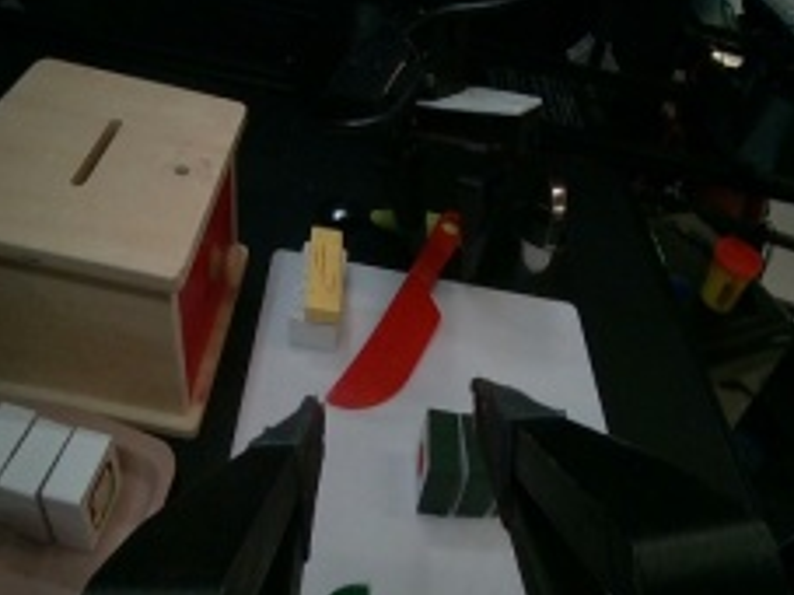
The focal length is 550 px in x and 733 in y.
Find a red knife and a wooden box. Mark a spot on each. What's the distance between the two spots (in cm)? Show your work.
Red knife: pixel (403, 337), depth: about 45.3 cm
Wooden box: pixel (96, 257), depth: about 30.1 cm
Offset across the image: about 17.8 cm
Depth offset = 45.3 - 30.1 = 15.2 cm
Distance = sqrt(offset across the image^2 + depth offset^2) = sqrt(17.8^2 + 15.2^2) = 23.4 cm
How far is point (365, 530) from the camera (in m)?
0.356
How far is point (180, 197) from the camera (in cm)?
33.9
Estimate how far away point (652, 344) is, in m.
0.505
